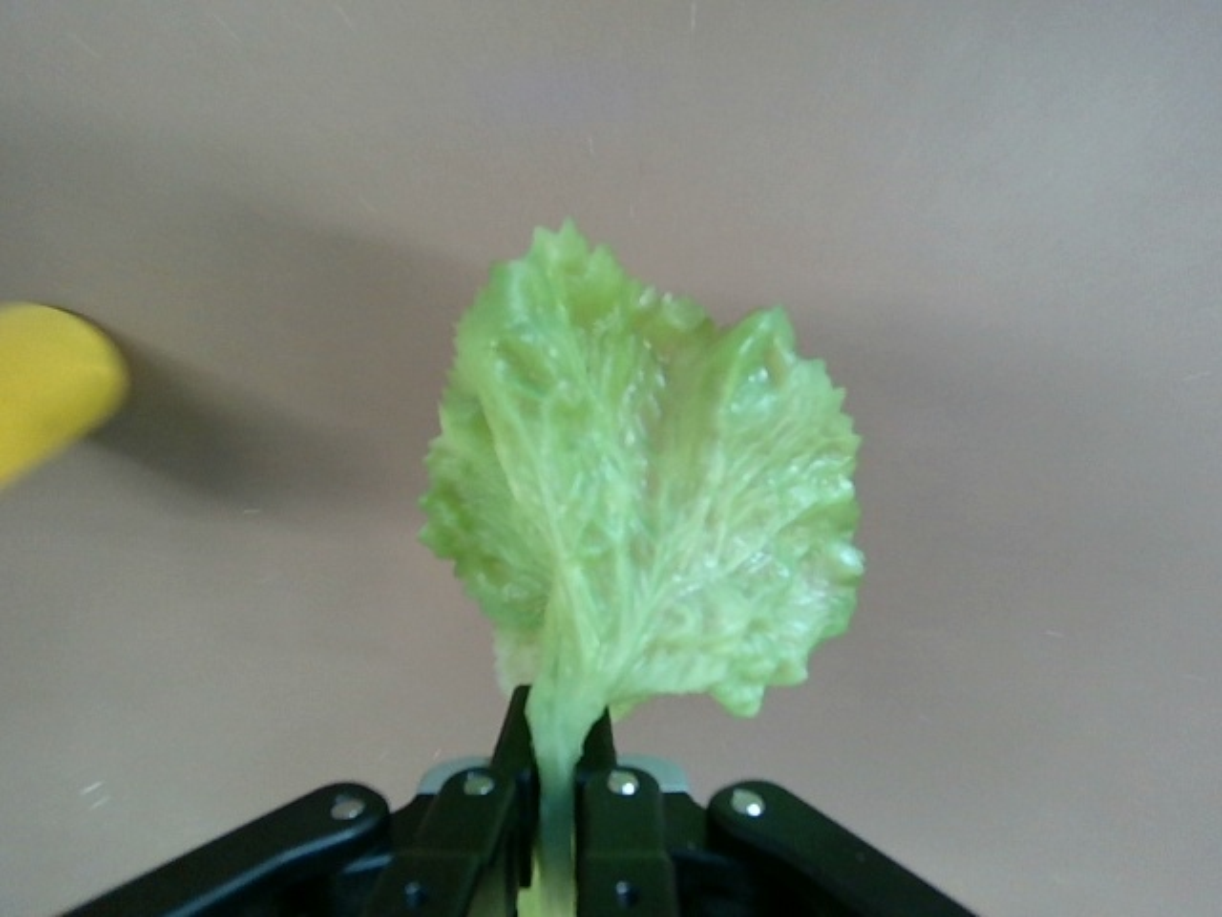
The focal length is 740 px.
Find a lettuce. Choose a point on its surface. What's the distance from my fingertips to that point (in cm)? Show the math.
Where the fingertips would meet: pixel (567, 730), depth ≈ 16.4 cm
Lettuce: pixel (638, 501), depth ≈ 13.5 cm
Forward = object depth - fingertip depth = 13.5 - 16.4 = -2.9 cm
Right of the fingertips ≈ 1.5 cm
Down from the fingertips ≈ -5.2 cm
Distance = sqrt(forward^2 + right^2 + down^2) = sqrt((-2.9)^2 + 1.5^2 + (-5.2)^2) = 6.1 cm
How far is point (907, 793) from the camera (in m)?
0.384
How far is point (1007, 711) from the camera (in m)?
0.365
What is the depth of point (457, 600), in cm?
32.0
